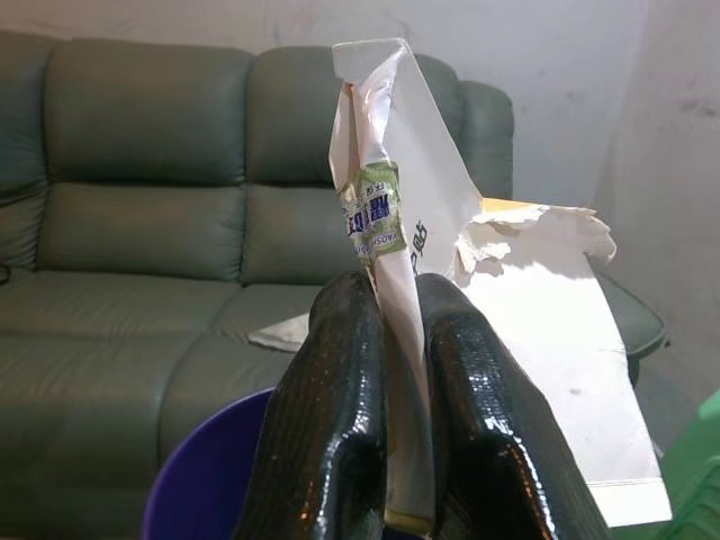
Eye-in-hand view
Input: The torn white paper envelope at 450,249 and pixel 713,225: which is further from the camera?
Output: The more distant is pixel 713,225.
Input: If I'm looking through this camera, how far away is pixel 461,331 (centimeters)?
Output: The camera is 6.7cm from pixel 461,331.
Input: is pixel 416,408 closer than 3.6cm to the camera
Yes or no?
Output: No.
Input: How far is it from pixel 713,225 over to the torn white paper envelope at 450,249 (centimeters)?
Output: About 105.6cm apart.
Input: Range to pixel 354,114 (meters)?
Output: That's 0.089m.
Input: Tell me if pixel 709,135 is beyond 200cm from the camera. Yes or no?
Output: No.
